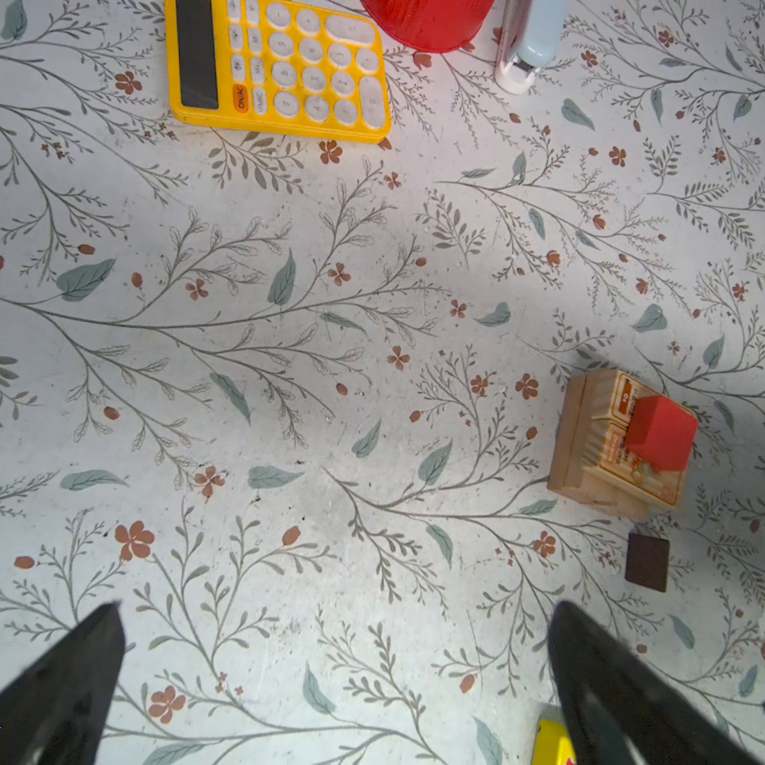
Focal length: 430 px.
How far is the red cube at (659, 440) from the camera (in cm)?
23.1
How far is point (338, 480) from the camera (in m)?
0.254
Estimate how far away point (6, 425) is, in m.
0.221
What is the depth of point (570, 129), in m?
0.334
